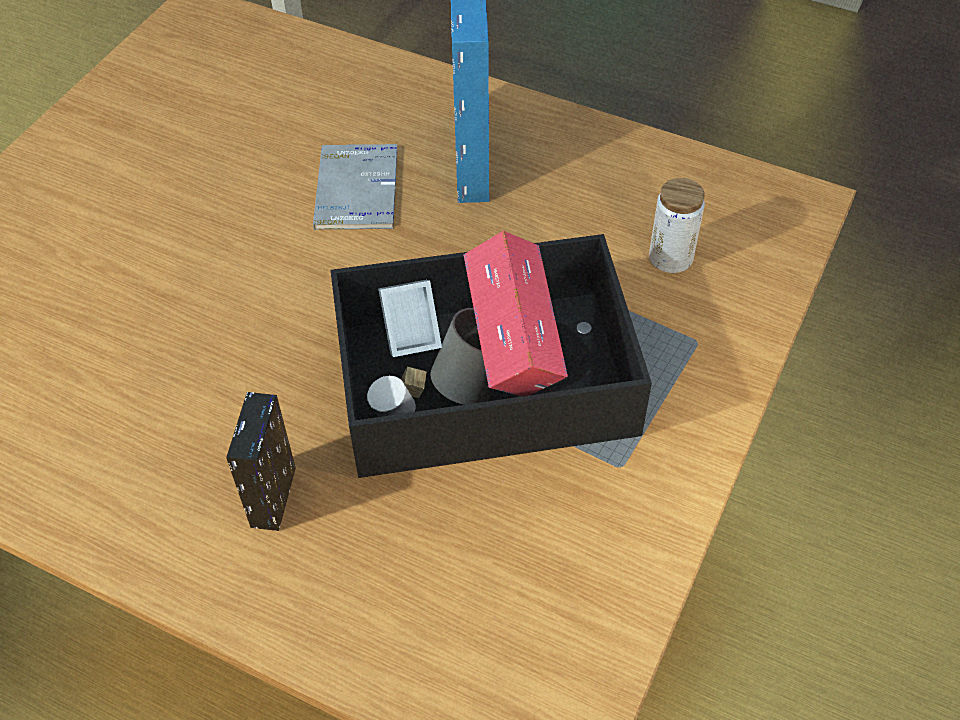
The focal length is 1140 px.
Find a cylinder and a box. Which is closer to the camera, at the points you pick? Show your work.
Cylinder: at (390, 397), depth ≈ 147.8 cm
Box: at (261, 461), depth ≈ 132.7 cm
Compare the depths: 132.7 < 147.8
Closer to the camera: box
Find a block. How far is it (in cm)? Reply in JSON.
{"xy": [414, 381], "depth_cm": 152.9}
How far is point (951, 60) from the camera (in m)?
2.944
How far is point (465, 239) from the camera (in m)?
1.743
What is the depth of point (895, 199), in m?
2.641
